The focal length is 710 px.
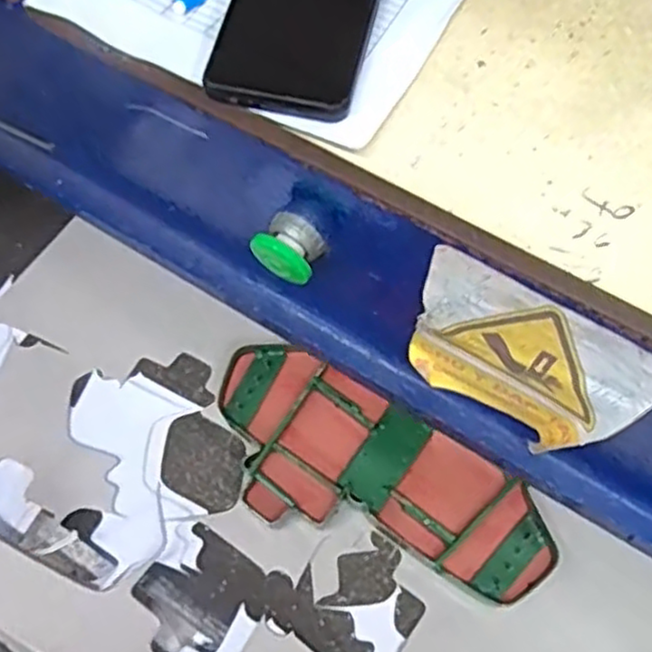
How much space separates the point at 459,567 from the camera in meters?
0.55

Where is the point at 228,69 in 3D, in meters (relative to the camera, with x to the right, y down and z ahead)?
(-0.050, -0.132, 0.357)

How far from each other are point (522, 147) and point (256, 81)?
14.0 cm

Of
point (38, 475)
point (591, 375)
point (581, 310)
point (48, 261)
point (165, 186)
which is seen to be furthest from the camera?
point (48, 261)

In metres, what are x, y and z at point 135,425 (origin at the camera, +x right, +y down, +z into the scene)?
(-0.164, 0.085, 0.625)

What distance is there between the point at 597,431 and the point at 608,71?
200mm

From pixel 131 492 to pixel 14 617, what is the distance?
0.12 m

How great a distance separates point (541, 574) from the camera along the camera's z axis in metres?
0.55

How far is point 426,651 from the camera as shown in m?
0.55

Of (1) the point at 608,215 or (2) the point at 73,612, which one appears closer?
(1) the point at 608,215

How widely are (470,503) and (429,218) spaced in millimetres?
316

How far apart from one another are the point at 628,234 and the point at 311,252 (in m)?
0.17

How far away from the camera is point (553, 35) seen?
0.38 m

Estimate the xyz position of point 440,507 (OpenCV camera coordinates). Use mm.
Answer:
(92, 145, 576)

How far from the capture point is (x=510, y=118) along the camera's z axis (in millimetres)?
363

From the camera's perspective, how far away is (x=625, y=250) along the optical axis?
331 mm

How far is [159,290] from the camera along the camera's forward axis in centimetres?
66.5

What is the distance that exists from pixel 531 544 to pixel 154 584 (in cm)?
29.7

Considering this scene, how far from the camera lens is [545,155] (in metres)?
0.35

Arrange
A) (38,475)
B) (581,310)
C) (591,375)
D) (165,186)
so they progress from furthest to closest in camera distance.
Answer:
(38,475) → (165,186) → (591,375) → (581,310)

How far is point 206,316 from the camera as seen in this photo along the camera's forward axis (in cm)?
64.8

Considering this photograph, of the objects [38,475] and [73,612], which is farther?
[38,475]

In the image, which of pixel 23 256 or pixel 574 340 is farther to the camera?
pixel 23 256
